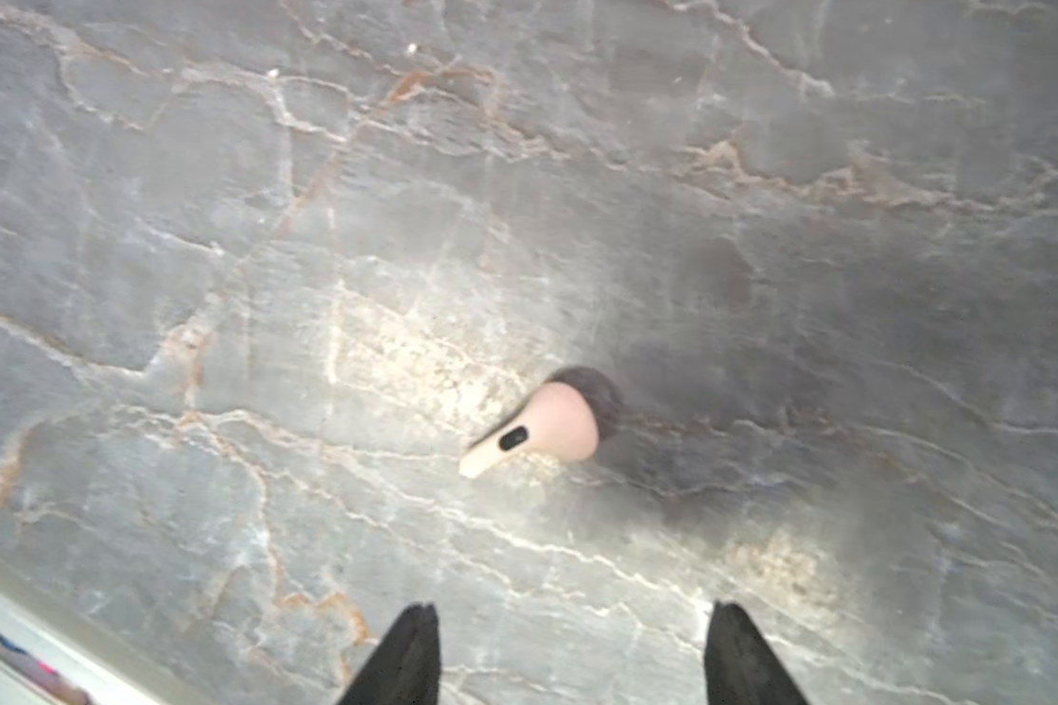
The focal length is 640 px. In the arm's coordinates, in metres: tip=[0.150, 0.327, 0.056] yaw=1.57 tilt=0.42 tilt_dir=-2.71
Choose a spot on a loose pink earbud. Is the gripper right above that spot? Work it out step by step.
Loose pink earbud: at (545, 433)
Going straight down, the gripper lands at: (608, 509)
Offset right in the picture: about -0.013 m
Offset up in the picture: about 0.017 m
Picture right, in the arm's axes = (cos(yaw), sin(yaw)) = (cos(1.57), sin(1.57)) = (0.001, 1.000)
Picture up, in the arm's axes = (-sin(yaw), cos(yaw)) = (-1.000, 0.001)
Move = offset right * picture right + offset up * picture up = -0.013 * (0.001, 1.000) + 0.017 * (-1.000, 0.001) = (-0.017, -0.013) m
Goal = tip + move = (0.150, 0.327) + (-0.017, -0.013) = (0.133, 0.314) m
Distance to move = sqrt((-0.017)^2 + (-0.013)^2) = 0.021 m
Lined up (within 0.02 m)? 0.021 >= 0.02, so no
